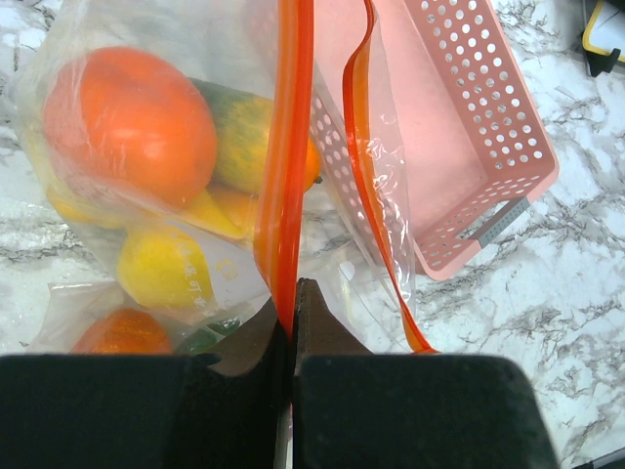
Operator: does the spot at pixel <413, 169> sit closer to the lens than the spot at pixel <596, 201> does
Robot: yes
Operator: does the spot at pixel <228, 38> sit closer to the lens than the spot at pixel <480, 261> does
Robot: yes
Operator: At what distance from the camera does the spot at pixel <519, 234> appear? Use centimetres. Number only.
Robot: 48.3
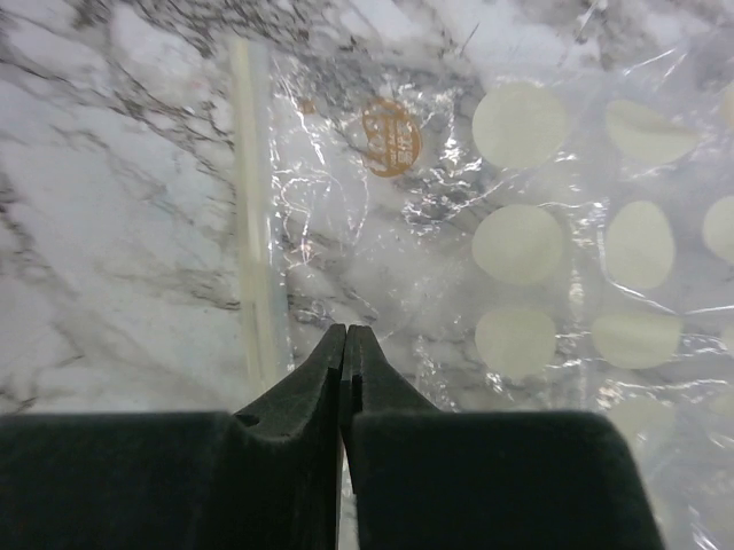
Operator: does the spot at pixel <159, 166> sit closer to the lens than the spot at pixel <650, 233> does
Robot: yes
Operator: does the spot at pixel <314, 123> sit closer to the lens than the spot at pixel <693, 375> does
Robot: yes
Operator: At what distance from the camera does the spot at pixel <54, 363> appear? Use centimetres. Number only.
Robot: 17.8
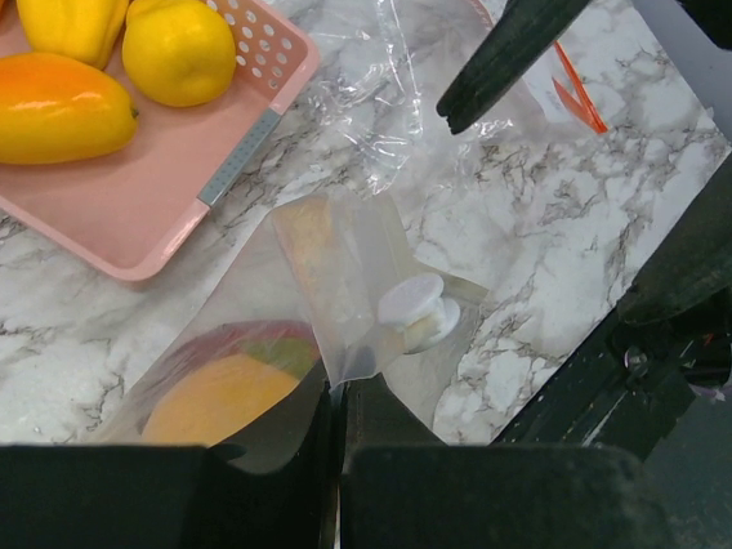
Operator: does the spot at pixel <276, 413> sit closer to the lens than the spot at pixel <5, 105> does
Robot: yes
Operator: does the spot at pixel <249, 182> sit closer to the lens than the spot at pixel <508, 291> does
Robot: yes
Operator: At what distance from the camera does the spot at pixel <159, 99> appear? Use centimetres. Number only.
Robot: 36.5
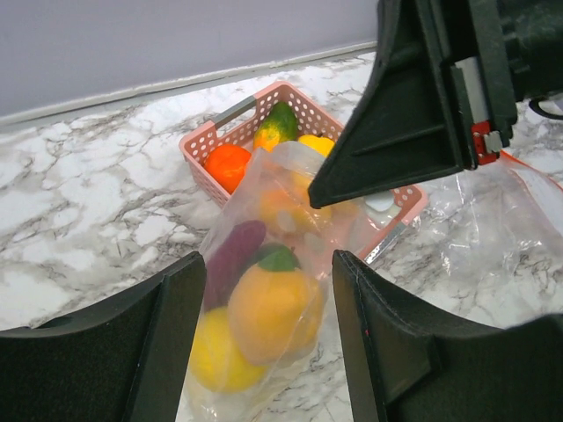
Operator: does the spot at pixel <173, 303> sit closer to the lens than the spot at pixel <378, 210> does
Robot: yes
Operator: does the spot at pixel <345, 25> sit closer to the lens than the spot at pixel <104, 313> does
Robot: no
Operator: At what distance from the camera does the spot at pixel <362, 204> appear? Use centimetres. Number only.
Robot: 20.5
